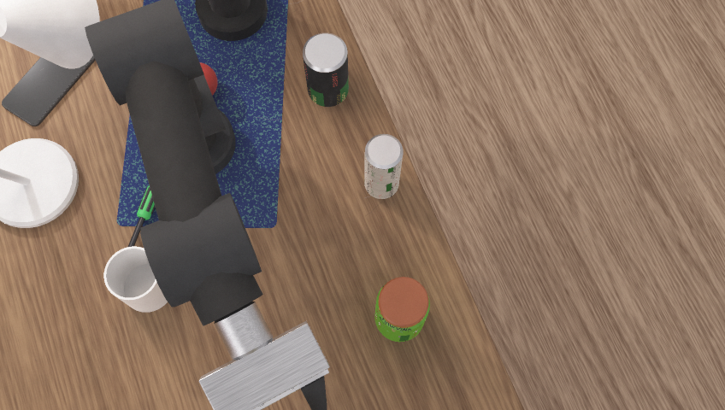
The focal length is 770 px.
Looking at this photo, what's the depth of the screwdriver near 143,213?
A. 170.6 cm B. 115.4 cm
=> B
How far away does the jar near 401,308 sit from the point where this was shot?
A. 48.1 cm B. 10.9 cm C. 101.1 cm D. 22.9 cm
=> C
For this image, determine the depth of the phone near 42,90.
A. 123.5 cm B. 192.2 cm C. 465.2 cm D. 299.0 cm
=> A
